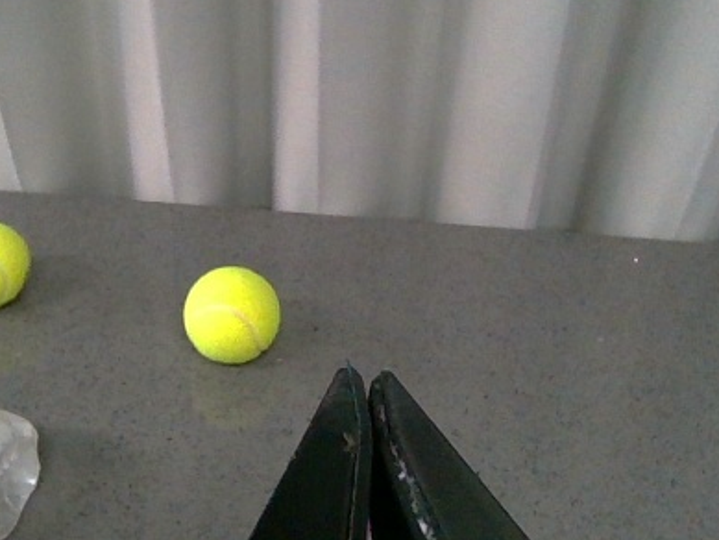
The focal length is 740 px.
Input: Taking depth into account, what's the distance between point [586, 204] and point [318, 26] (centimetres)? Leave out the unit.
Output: 32.1
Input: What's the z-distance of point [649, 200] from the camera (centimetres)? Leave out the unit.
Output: 70.9
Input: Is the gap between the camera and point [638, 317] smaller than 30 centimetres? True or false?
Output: false
